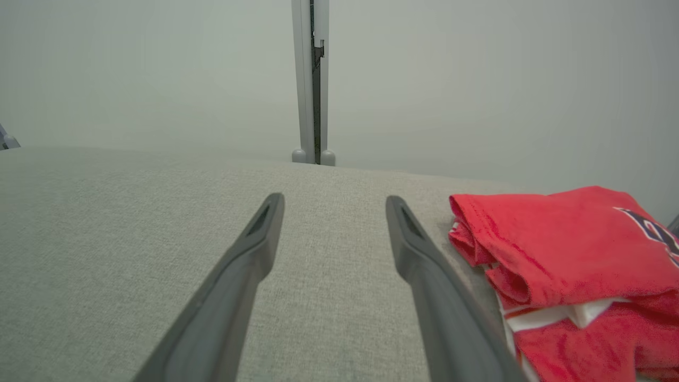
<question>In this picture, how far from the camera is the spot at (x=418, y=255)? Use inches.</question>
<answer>3 inches.</answer>
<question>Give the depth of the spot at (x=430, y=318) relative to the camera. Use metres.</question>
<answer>0.07 metres.</answer>
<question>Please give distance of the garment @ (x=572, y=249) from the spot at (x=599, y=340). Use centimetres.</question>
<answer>6 centimetres.</answer>
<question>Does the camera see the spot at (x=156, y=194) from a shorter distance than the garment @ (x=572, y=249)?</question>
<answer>No.</answer>
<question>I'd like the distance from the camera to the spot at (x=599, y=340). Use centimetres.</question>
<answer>14 centimetres.</answer>
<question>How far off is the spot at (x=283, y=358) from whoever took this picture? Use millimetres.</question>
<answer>162 millimetres.</answer>
